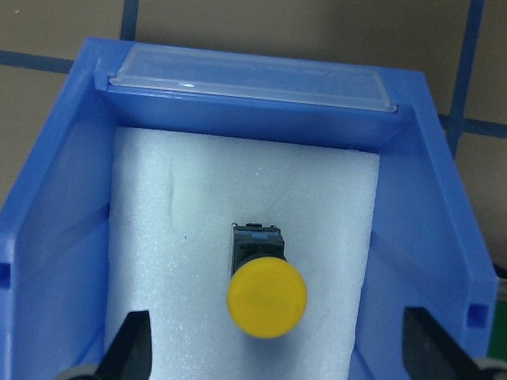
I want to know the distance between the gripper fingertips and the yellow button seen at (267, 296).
0.032 metres from the fingertips.
